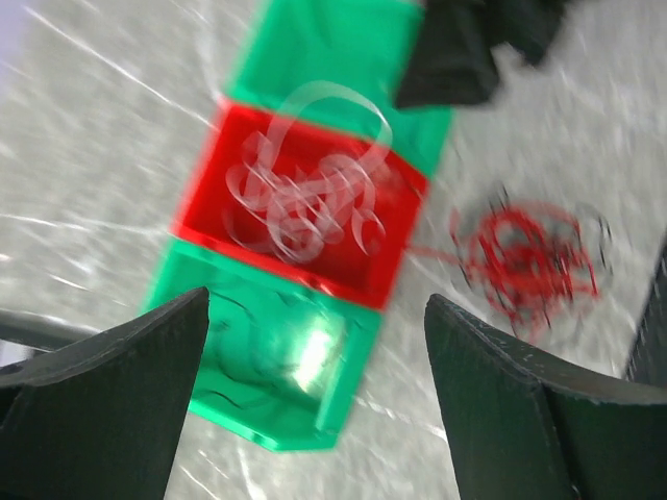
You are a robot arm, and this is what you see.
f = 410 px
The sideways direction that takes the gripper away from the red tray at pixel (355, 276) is left.
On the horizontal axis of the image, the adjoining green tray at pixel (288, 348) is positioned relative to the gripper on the left.
